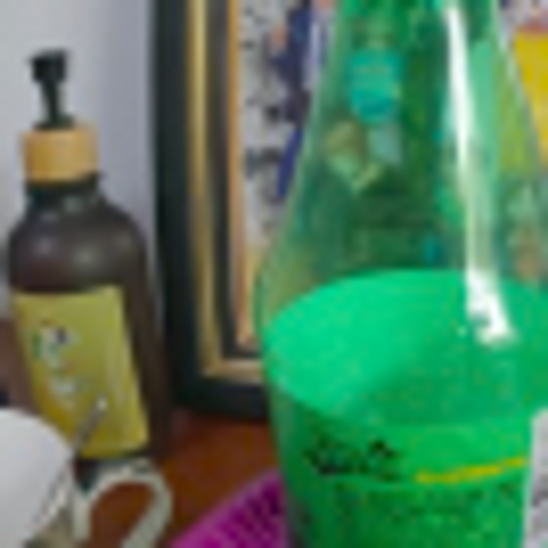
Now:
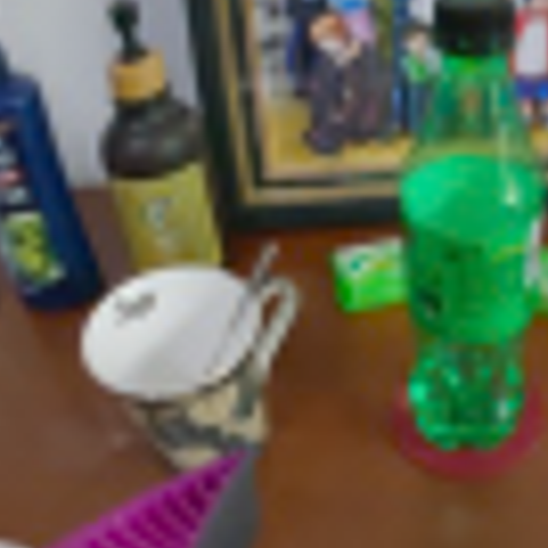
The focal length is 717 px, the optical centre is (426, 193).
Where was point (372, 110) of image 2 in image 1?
hidden
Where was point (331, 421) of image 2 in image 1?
out of view
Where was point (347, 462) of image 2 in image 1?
out of view
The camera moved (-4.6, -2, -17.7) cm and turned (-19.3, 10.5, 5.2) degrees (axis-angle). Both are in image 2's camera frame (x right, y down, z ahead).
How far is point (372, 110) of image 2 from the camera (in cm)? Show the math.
Same point in image 1: hidden, so can't triangulate
Depth by eye ≈ 52.7 cm
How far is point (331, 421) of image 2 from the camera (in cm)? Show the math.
Same point in image 1: out of view, so can't triangulate
Depth by eye ≈ 40.7 cm
